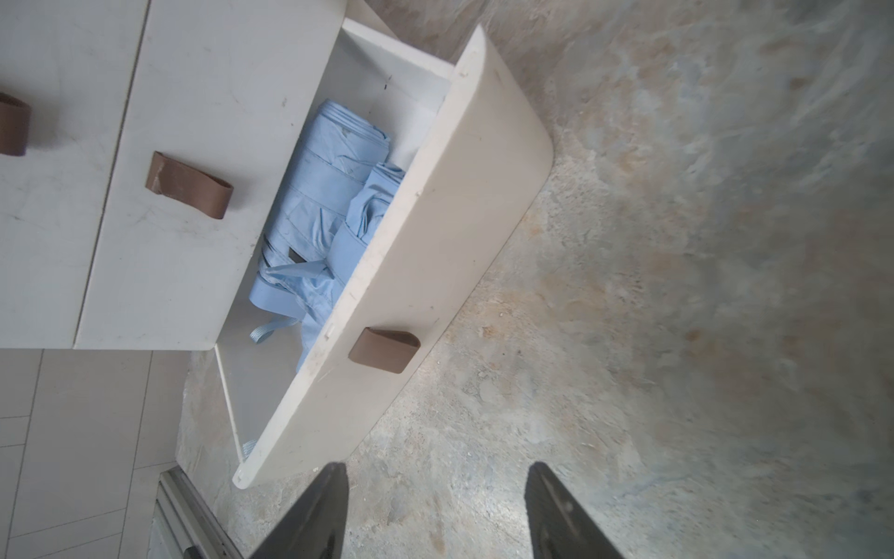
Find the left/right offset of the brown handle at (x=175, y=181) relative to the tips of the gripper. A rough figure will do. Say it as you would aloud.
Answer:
Left by fifteen centimetres.
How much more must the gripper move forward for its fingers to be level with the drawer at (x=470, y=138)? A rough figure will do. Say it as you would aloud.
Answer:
Eight centimetres.
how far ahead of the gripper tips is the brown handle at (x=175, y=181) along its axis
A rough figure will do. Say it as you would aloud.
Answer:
Twelve centimetres.
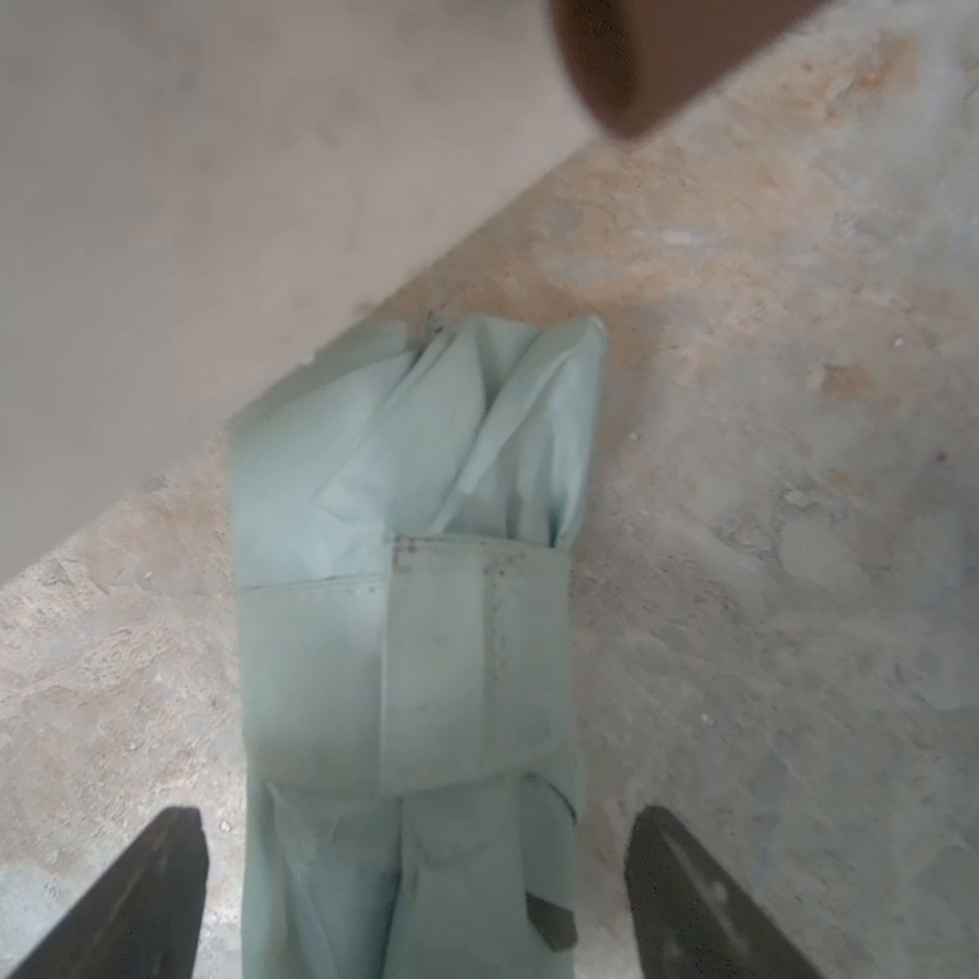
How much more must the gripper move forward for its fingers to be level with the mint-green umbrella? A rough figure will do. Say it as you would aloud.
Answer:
Two centimetres.
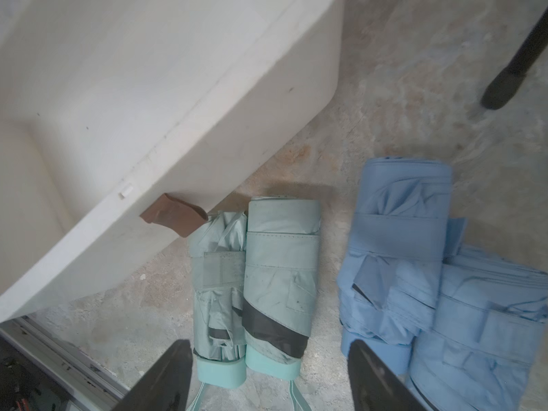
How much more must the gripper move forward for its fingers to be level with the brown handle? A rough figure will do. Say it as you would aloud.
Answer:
Six centimetres.
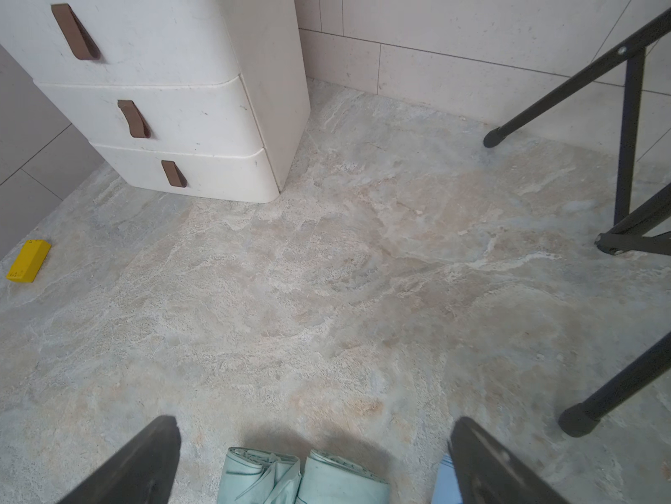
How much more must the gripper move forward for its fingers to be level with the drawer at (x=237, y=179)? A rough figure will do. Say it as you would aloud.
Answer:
Thirty-two centimetres.
